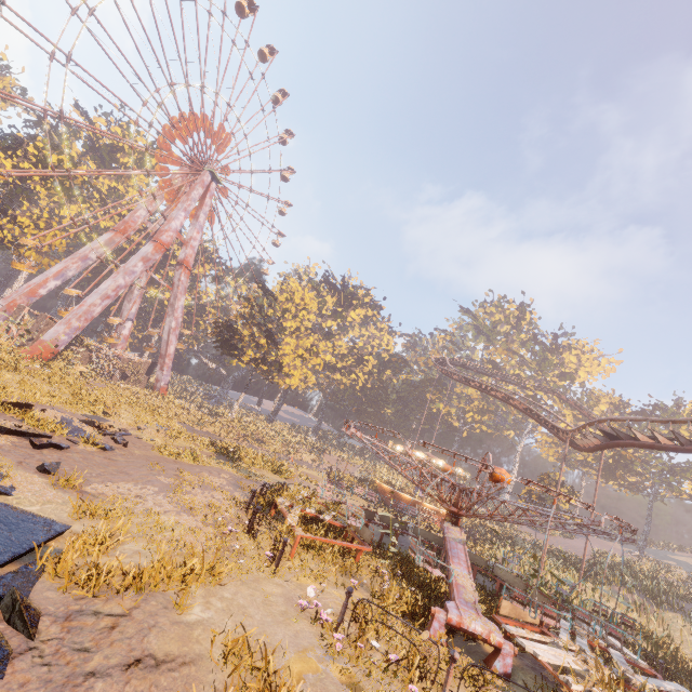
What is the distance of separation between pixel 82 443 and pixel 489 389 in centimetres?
3272

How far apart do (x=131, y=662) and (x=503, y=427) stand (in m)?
77.7

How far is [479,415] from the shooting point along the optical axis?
67.1m

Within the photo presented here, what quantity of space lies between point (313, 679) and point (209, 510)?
5.95 m

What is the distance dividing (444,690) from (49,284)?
43.6 m

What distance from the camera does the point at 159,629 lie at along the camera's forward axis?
4723 mm

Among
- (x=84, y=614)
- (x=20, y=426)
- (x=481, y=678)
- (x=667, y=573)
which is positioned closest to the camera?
(x=84, y=614)

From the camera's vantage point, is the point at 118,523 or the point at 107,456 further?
the point at 107,456

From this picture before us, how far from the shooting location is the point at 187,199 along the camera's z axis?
3956cm

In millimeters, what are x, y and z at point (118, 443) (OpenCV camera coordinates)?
(-9533, 4099, 14492)

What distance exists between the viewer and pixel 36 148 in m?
34.0

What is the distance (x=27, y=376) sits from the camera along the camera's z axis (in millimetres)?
20188

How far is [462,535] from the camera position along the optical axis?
11.7m

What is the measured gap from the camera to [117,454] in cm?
1316

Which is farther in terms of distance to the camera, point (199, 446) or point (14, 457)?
point (199, 446)

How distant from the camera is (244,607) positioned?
6.04 m

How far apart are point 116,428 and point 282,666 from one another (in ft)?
53.5

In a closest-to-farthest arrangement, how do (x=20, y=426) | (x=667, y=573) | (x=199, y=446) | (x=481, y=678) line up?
1. (x=481, y=678)
2. (x=20, y=426)
3. (x=199, y=446)
4. (x=667, y=573)

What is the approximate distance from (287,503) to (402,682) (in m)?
6.43

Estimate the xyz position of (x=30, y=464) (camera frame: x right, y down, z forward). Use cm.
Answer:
(-833, 313, 915)

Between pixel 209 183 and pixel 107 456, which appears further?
pixel 209 183

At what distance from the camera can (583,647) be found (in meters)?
8.96

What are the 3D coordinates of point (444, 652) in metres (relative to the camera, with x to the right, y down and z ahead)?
(2.08, 6.45, 7.28)
